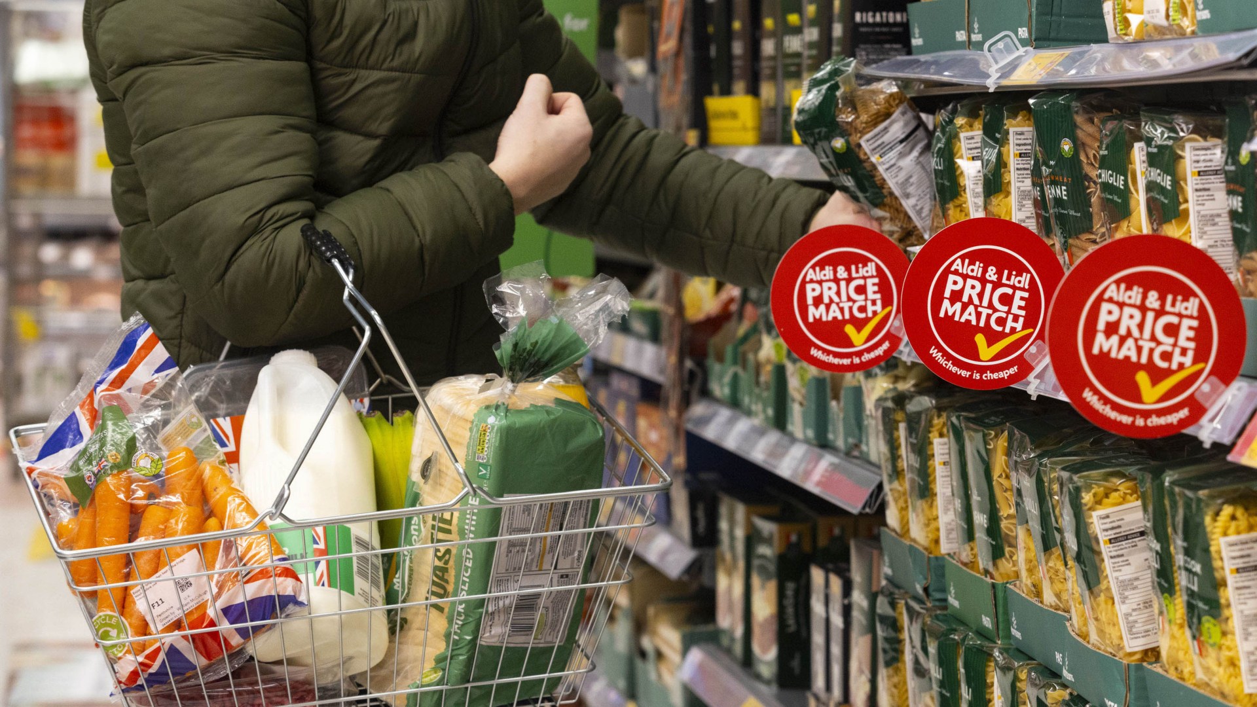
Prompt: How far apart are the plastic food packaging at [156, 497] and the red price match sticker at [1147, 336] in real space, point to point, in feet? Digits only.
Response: 2.5

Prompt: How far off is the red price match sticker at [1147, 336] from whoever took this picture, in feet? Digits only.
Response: 4.2

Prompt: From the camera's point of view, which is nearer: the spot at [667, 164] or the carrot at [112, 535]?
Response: carrot at [112, 535]

